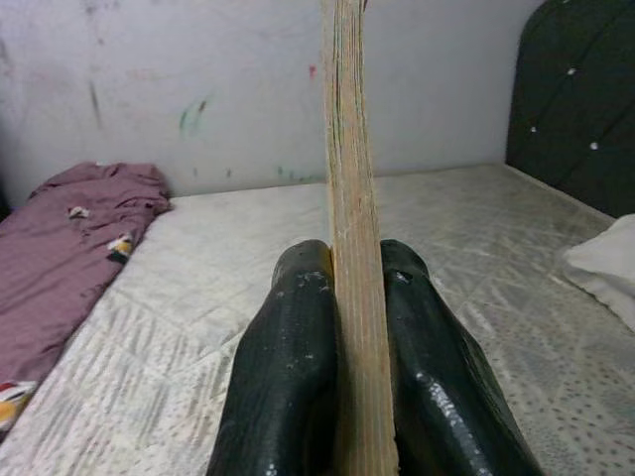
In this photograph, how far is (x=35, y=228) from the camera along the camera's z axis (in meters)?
1.113

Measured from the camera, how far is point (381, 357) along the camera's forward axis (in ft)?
0.214

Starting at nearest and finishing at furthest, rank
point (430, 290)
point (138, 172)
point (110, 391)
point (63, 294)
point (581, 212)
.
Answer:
point (430, 290), point (110, 391), point (63, 294), point (581, 212), point (138, 172)

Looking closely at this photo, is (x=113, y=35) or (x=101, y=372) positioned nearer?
(x=101, y=372)

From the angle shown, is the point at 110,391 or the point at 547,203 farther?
the point at 547,203

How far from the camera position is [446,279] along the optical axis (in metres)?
0.836

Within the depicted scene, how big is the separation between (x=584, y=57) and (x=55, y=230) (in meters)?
1.506

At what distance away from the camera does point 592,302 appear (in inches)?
29.00

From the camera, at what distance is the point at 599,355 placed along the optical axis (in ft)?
2.037

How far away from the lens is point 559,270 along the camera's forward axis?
33.01 inches

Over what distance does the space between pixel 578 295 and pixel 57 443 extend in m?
0.897

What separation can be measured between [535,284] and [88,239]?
108.8cm

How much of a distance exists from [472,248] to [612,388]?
0.425m

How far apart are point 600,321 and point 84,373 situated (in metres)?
0.883

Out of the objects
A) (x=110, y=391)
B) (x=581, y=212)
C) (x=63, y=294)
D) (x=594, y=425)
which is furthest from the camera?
(x=581, y=212)

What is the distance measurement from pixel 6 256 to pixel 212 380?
0.757 m

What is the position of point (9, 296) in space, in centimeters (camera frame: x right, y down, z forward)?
(-67.3, 12.7, 86.8)

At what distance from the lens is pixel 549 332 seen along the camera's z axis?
0.674m

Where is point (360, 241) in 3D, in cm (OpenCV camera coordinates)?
(0.8, 0.1, 7.6)

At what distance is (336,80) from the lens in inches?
3.72

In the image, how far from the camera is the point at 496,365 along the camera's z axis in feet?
2.013

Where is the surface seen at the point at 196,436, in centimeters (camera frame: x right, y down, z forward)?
(-16.6, 26.9, 54.0)
